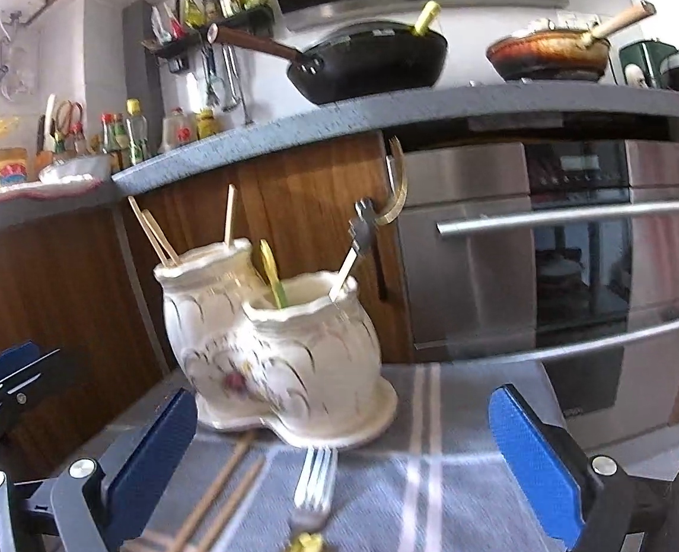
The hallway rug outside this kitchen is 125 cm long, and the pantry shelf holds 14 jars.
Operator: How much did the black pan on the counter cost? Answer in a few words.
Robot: Can't tell from the photo.
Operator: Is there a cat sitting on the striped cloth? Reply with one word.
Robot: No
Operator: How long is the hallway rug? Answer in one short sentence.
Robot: The hallway rug is 125 cm long.
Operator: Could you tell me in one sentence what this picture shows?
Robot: A gripper's blue-padded jaws frame a white double ceramic utensil holder on a striped grey cloth, with a fork and chopsticks in front and a kitchen counter with pans and steel appliances behind.
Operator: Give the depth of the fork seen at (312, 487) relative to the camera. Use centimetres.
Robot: 21.5 centimeters
